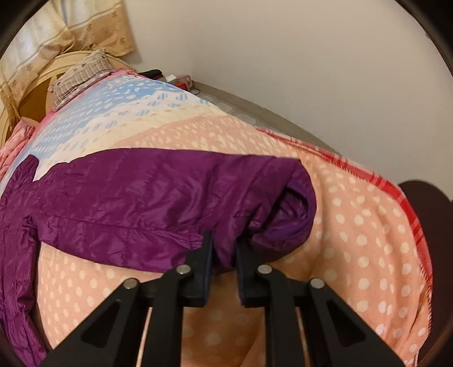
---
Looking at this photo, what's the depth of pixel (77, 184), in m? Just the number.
0.177

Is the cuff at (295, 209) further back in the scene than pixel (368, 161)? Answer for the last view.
No.

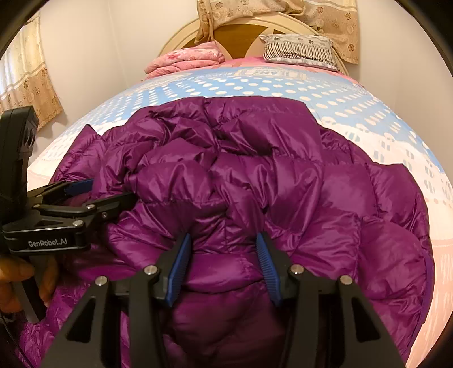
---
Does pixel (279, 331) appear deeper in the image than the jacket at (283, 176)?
No.

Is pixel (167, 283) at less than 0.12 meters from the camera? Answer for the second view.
Yes.

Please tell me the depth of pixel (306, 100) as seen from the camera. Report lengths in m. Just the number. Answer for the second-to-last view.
0.931

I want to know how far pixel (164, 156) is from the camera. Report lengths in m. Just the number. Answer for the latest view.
0.138

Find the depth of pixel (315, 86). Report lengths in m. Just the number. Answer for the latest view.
0.434

